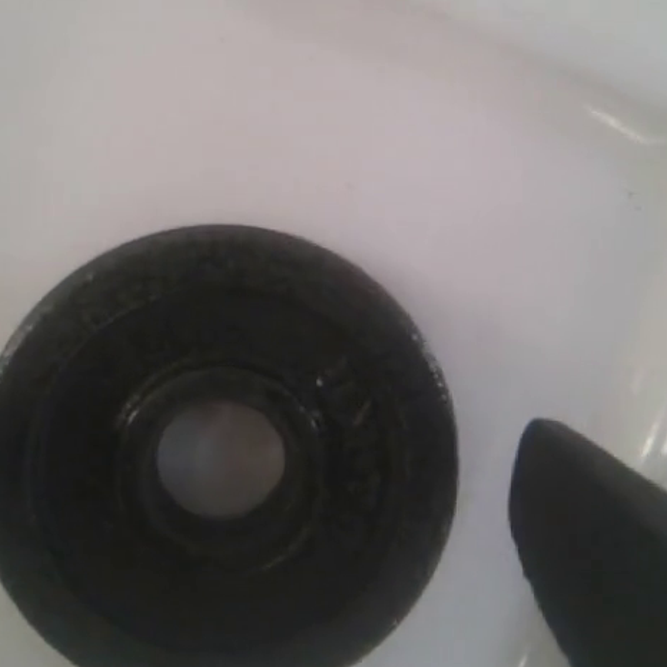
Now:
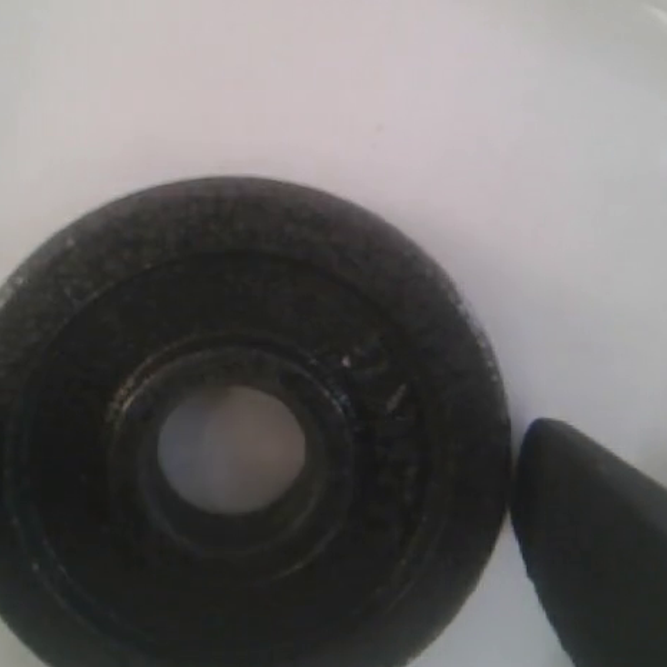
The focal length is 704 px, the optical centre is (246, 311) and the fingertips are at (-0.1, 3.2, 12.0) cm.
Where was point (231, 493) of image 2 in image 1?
[218, 501]
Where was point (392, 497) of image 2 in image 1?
[358, 500]
